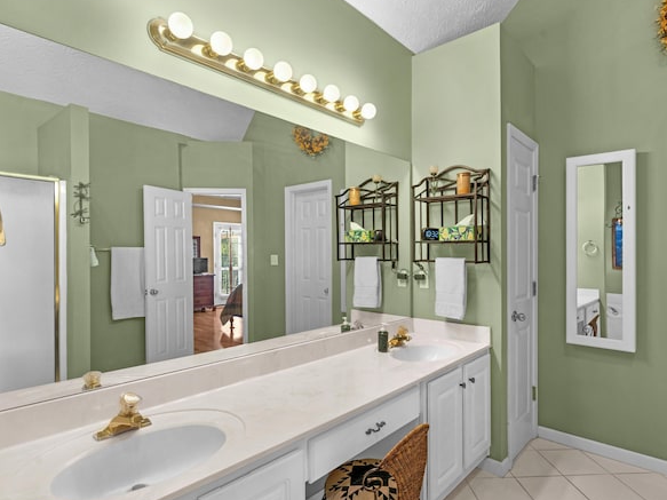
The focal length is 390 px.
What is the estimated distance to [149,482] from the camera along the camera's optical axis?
3.80 ft

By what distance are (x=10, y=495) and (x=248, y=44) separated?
169 cm

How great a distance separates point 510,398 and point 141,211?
2.27 meters

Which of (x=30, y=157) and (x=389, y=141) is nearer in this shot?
(x=30, y=157)

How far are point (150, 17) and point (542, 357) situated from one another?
294 cm

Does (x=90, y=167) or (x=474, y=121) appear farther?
(x=474, y=121)

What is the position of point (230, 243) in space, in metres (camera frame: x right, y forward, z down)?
(-0.42, 1.61, -0.03)

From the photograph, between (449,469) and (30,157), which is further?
(449,469)

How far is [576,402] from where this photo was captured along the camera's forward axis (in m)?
2.56

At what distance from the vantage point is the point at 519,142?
2474 millimetres

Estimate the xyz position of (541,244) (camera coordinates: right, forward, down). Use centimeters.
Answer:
(147, 270, -4)

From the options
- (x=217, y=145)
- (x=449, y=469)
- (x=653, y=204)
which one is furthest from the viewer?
(x=653, y=204)

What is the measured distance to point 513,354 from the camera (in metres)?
2.39

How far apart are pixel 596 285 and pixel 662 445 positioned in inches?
39.1

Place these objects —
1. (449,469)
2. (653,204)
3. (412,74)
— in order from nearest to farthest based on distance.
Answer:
1. (449,469)
2. (653,204)
3. (412,74)

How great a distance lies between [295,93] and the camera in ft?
6.21

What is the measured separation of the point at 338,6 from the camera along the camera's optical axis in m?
2.17

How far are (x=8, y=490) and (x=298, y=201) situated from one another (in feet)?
4.54

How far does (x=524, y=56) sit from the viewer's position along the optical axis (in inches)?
102

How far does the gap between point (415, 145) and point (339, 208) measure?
0.89 meters

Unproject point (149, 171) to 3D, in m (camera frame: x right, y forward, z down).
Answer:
(-0.64, 1.38, -0.27)

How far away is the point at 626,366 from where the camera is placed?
2356 millimetres

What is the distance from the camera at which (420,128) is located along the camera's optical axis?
262 centimetres
